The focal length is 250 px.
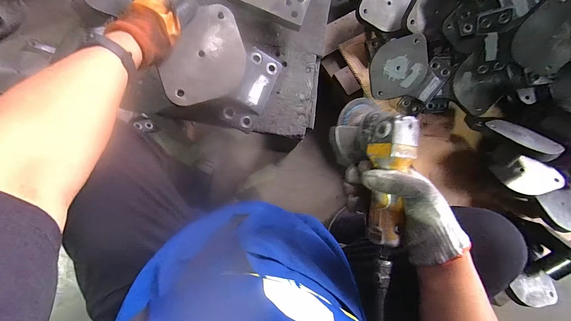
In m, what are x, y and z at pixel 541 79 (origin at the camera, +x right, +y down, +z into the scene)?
(0.604, -0.190, 0.585)

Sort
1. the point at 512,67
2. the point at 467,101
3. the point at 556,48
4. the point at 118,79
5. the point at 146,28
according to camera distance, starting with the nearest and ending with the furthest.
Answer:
the point at 118,79 → the point at 146,28 → the point at 556,48 → the point at 512,67 → the point at 467,101

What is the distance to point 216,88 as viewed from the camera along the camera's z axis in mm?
404

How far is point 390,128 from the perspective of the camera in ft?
0.987

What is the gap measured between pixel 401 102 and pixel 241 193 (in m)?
0.531

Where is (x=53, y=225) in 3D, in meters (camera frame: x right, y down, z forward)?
(-0.170, 0.048, 0.182)

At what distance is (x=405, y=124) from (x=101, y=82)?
345 millimetres

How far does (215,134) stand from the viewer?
70.0cm

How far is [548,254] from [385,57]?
0.642 m

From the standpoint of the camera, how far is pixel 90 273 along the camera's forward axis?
1.032ft

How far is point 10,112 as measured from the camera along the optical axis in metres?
0.196

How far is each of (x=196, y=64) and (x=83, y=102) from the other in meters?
0.180

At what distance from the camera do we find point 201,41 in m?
0.386

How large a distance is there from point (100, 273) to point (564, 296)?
1.313 metres

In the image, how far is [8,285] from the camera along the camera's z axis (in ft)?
0.446

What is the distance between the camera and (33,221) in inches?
6.57

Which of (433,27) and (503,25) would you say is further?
(433,27)

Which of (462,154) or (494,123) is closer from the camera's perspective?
(494,123)

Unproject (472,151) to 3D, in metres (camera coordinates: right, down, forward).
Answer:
(0.515, -0.025, 0.686)

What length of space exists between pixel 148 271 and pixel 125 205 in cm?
8.7

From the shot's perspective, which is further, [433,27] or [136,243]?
[433,27]

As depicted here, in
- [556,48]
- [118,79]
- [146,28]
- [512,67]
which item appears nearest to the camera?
[118,79]

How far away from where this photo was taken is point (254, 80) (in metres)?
0.430
